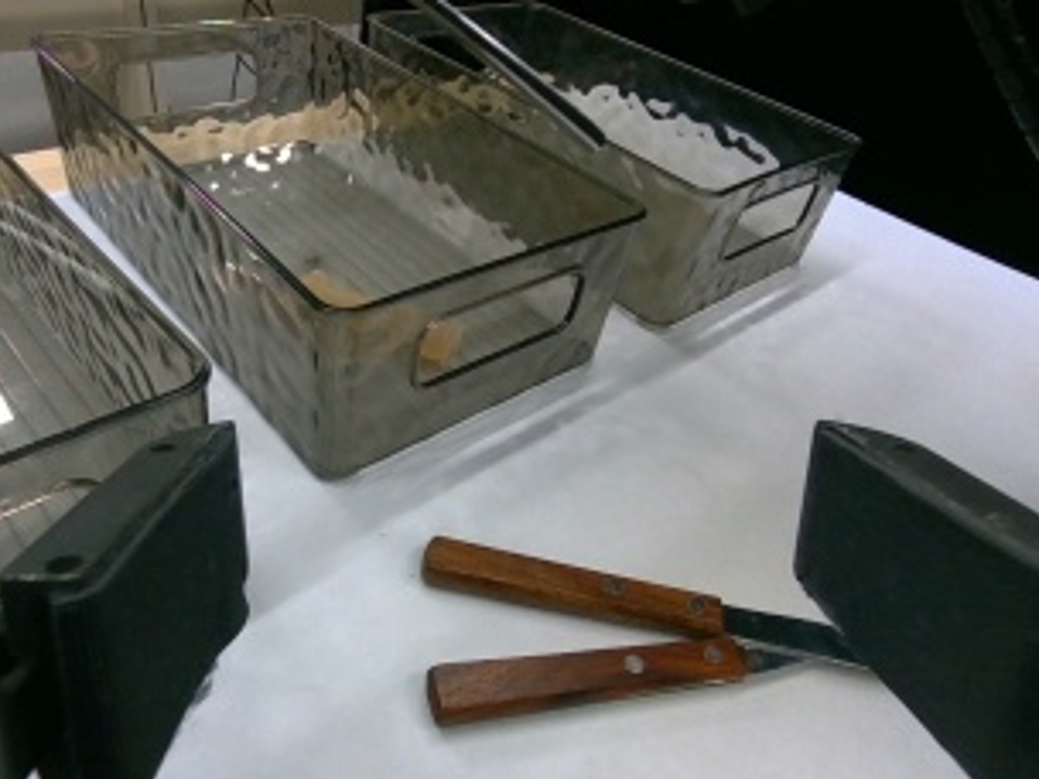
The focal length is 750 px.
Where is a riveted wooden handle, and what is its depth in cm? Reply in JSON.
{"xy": [466, 568], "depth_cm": 23.9}
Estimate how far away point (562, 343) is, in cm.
31.6
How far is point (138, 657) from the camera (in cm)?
6.9
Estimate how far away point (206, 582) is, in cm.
8.3
